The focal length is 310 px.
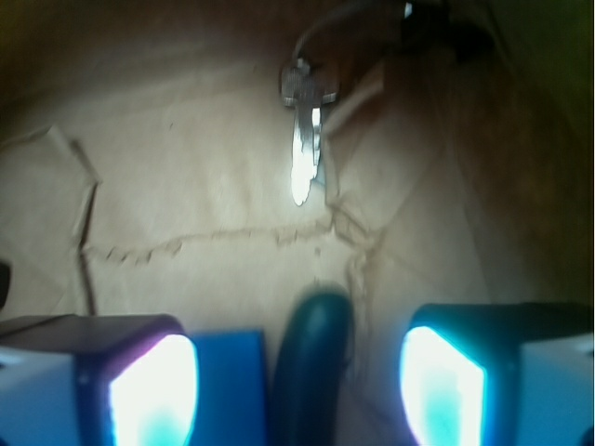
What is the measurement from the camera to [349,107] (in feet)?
0.407

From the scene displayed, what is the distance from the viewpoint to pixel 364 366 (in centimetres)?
11.6

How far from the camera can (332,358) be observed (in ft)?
0.371

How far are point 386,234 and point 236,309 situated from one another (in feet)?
0.219

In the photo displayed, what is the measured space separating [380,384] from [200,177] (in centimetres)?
11.0

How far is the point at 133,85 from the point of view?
0.134 metres

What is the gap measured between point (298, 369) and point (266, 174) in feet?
0.253

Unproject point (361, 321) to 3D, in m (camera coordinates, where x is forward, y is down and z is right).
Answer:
(0.119, 0.037, 0.031)

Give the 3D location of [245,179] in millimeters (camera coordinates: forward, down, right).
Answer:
(128, -20, -15)

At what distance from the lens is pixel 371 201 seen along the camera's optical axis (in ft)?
0.401

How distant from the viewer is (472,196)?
0.118 meters

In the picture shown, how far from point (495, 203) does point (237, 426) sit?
0.419 ft

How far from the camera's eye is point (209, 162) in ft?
0.427

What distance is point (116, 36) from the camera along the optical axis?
132 millimetres

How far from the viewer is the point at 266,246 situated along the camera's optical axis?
4.93 inches

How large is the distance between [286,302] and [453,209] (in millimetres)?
75

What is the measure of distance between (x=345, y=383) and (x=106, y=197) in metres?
0.124

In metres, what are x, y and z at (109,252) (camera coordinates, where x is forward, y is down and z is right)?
(0.126, 0.010, -0.072)
